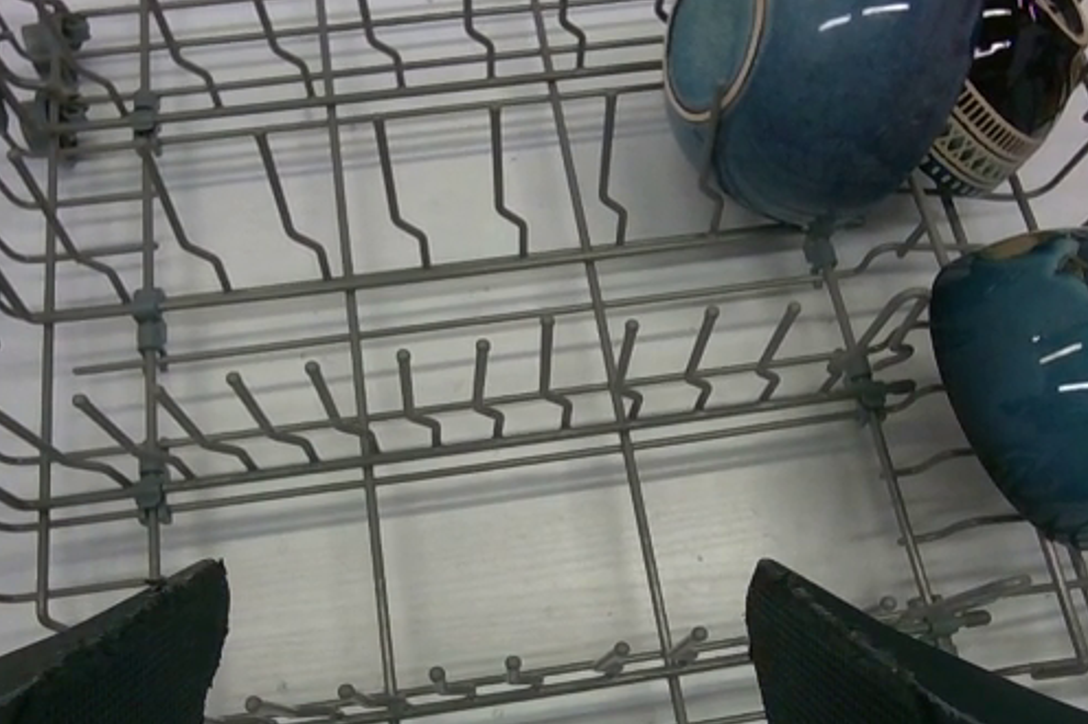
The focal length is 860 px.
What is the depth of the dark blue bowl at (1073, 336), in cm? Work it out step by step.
True size ≈ 10.8 cm
Edges: (1071, 231), (1071, 545)
Size in pixels = 545 − 231 = 314 px
Distance from the camera = focal length × true size / size in pixels = 860 × 10.8 / 314 = 29.6 cm
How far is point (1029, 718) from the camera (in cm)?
8.1
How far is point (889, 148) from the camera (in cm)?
31.0
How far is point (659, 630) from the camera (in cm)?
35.8
